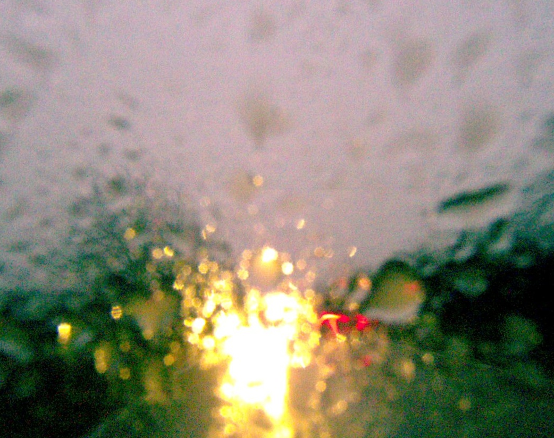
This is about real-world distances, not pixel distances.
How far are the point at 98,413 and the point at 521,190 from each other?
74.8ft

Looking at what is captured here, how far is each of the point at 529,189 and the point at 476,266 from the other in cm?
599

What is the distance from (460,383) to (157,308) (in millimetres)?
28316

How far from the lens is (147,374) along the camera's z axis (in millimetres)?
13720

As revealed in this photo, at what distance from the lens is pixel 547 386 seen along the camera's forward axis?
9175mm

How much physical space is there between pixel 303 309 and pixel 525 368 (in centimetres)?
3498

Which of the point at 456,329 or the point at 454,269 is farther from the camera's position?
the point at 454,269

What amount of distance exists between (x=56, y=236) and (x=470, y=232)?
70.4 feet

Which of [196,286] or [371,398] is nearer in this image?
[371,398]

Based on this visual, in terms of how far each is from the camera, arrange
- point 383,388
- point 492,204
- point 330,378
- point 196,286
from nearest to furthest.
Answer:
point 383,388, point 330,378, point 492,204, point 196,286

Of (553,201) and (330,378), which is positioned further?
(553,201)

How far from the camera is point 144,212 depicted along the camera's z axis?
26.1m

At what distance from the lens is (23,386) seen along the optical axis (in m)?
11.5

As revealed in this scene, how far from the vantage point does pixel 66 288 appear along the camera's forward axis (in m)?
19.0

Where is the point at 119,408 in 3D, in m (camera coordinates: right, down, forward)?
(-2.93, 3.48, 8.37)

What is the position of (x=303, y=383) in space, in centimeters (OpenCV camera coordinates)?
(57, 360, 1015)

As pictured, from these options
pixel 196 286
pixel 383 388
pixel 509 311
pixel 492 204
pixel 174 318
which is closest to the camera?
pixel 383 388

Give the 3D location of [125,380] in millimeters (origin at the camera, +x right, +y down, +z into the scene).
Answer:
(-3821, 4017, 11431)

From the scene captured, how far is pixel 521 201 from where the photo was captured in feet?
68.7

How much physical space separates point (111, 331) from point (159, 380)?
9.08 m

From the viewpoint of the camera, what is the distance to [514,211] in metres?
23.5

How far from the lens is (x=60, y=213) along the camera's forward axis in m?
18.4

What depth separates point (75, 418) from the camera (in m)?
7.39
